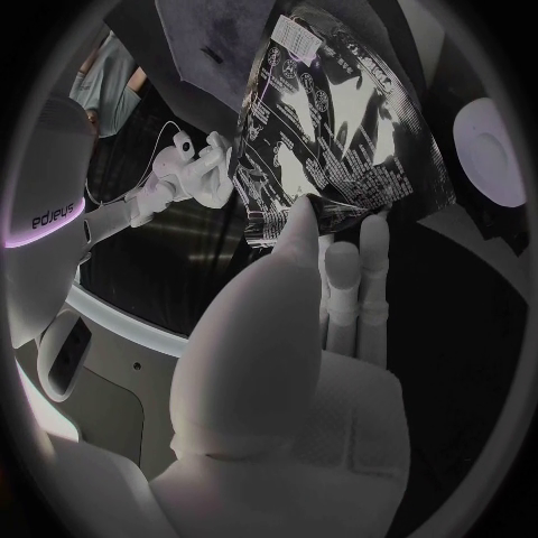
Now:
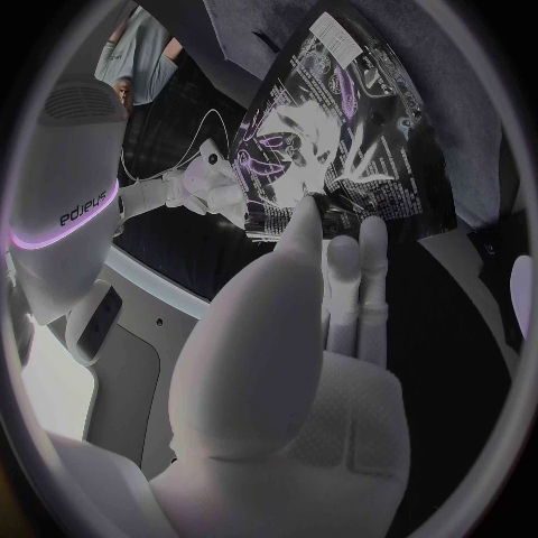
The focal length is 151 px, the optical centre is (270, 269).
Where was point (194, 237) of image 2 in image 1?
[164, 272]
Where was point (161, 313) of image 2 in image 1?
[138, 356]
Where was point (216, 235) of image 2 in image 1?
[187, 269]
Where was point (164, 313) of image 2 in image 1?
[141, 356]
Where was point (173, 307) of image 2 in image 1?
[149, 349]
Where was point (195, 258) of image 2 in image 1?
[167, 294]
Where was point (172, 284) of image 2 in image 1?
[146, 324]
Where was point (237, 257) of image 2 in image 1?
[209, 286]
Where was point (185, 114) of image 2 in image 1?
[148, 148]
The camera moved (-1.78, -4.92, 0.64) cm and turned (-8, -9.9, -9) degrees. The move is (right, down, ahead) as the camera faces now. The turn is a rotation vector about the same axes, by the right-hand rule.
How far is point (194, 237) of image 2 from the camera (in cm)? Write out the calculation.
Match in image 1: (164, 272)
Lens distortion: too large to triangulate
Estimated depth ≈ 145.3 cm
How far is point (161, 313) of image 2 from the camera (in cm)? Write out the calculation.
Match in image 1: (138, 356)
Lens distortion: too large to triangulate
Estimated depth ≈ 134.7 cm
